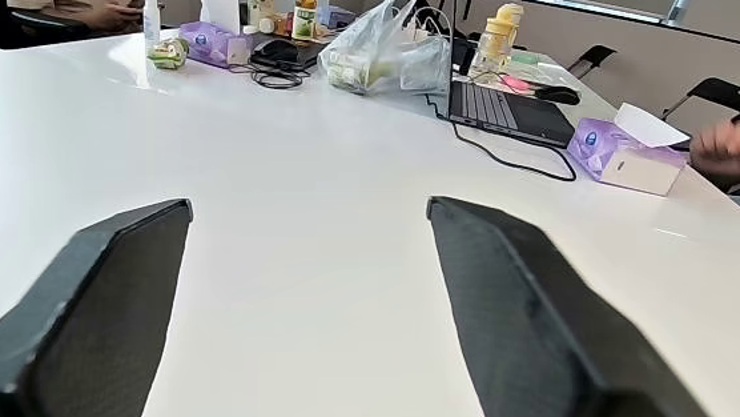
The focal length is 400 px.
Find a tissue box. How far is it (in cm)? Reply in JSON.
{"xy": [602, 147], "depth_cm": 58.0}
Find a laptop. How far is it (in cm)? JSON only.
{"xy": [525, 119], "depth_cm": 76.4}
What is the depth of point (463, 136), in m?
0.66
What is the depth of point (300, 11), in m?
0.99
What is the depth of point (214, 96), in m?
0.65
